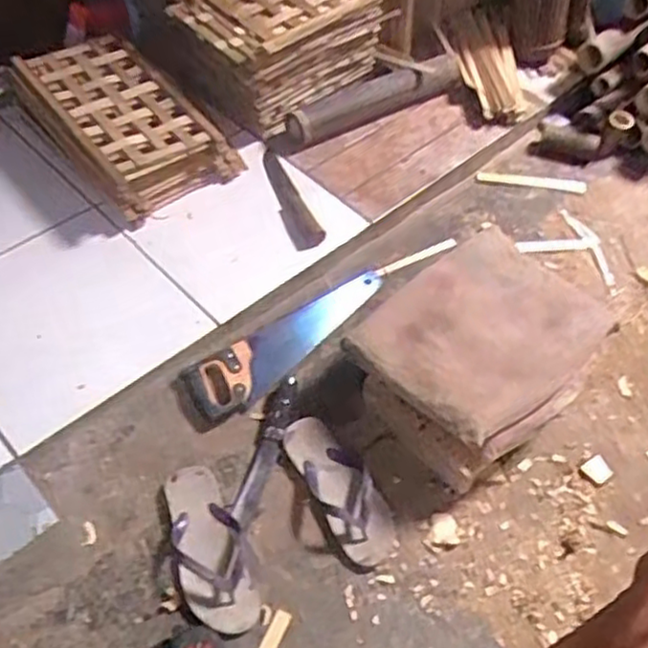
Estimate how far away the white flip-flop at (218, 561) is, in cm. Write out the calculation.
Opposite edges: (192, 466), (231, 636)
True span ≈ 26.1 cm
Apparent span = sqrt((231 - 192)^2 + (636 - 466)^2) = 174 px
Focal length ≈ 700 px
Depth = focal length * true span / apparent span = 700 * 26.1 / 174 = 105.0 cm
